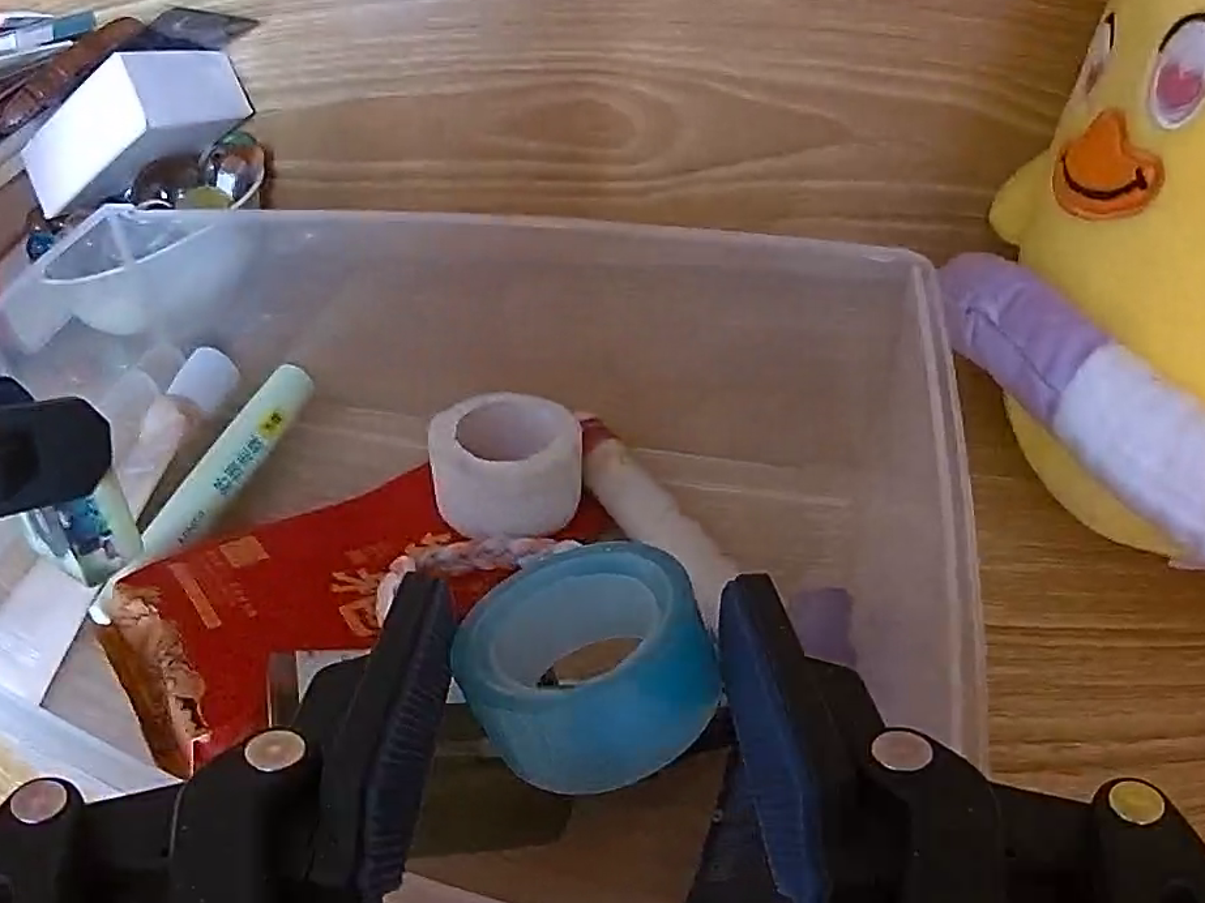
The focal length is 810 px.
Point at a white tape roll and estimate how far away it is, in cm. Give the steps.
Pixel: (505, 462)
Edges: (430, 465), (581, 465)
Span in pixels = 581 - 430 = 151 px
Actual span ≈ 3.9 cm
Depth = focal length · actual span / span in pixels = 810 · 3.9 / 151 = 20.9 cm
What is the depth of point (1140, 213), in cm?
14.5
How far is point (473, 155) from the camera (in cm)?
31.3
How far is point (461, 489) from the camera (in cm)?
20.4
